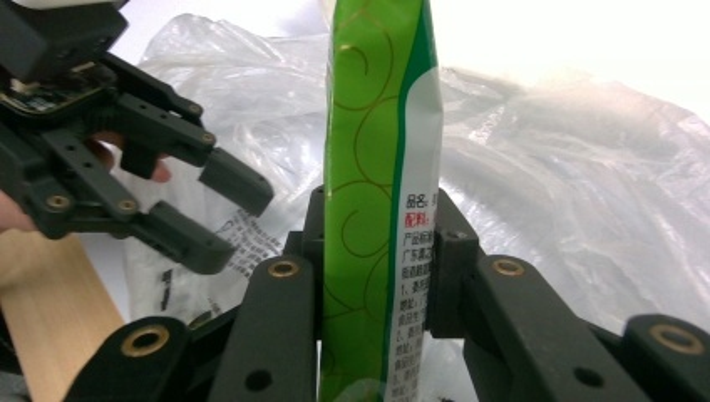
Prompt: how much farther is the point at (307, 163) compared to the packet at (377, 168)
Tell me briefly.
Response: Close to 0.171 metres.

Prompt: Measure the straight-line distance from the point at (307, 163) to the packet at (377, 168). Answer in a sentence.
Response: It's about 0.175 metres.

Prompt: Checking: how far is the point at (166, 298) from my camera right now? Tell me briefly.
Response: Close to 0.205 metres.

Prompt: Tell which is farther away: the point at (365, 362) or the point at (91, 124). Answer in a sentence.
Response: The point at (91, 124) is deeper.

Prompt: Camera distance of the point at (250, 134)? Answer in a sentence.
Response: That's 0.255 metres.

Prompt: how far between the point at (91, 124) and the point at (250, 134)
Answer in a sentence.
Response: That's roughly 0.096 metres.

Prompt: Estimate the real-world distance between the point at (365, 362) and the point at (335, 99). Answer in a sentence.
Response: It comes to 0.055 metres.

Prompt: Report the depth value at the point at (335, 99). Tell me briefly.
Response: Roughly 0.067 metres.

